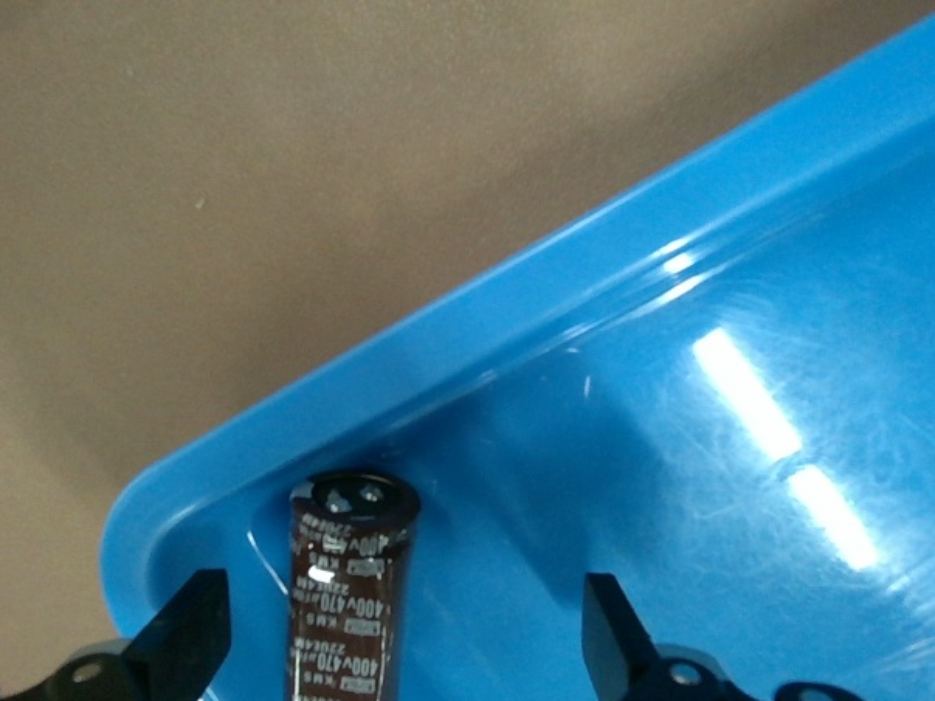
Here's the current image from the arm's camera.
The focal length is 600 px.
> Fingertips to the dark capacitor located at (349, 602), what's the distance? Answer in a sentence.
The distance separating the dark capacitor located at (349, 602) from the fingertips is 3.9 centimetres.
